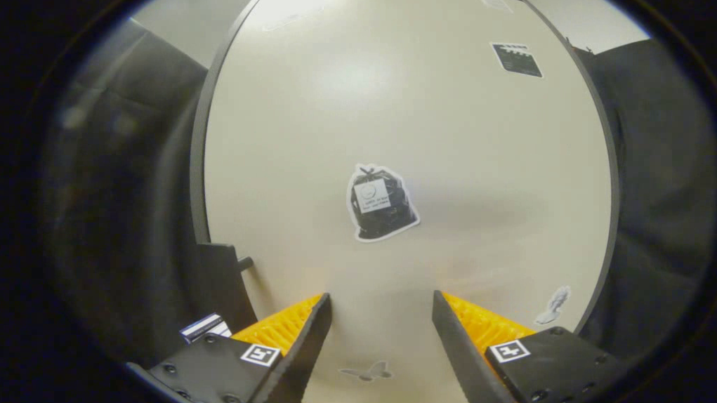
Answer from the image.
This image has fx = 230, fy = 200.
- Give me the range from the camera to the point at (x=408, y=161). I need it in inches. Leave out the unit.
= 5.5
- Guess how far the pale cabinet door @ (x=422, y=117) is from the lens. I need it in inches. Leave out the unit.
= 5.5
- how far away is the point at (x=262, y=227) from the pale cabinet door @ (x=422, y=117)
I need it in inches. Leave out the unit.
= 5.5
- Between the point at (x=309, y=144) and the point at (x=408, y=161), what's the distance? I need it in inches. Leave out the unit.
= 2.6
